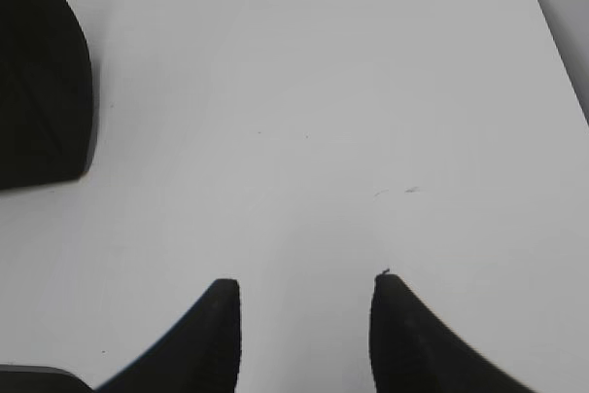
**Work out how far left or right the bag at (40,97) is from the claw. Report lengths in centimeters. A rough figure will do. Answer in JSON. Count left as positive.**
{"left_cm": 19}

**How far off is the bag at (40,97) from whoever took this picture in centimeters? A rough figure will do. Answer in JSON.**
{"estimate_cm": 35}

